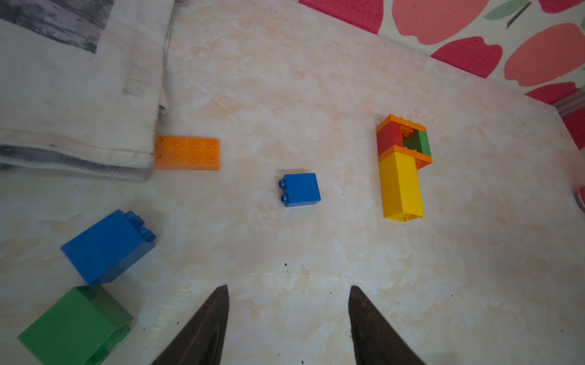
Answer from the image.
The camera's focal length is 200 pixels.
[request] If someone blew on the yellow brick near [399, 178] from the side facing away from the middle of the photo, which way would it drift in the image, right or left?
[1] right
[2] left
[reply] [2]
[request] At a constant speed, which of the larger blue brick near [116, 241] or the yellow brick near [399, 178] would the camera reach later if heading straight for it?
[1] the yellow brick
[2] the larger blue brick
[reply] [1]
[request] If the larger blue brick near [116, 241] were pushed straight toward the yellow brick near [399, 178], which way would it move from the camera's view, left or right?
[1] left
[2] right
[reply] [2]
[request] Which of the yellow brick near [399, 178] or the larger blue brick near [116, 241] would a ball rolled straight from the camera at constant speed take longer to hit, if aimed at each in turn?
[1] the yellow brick
[2] the larger blue brick
[reply] [1]
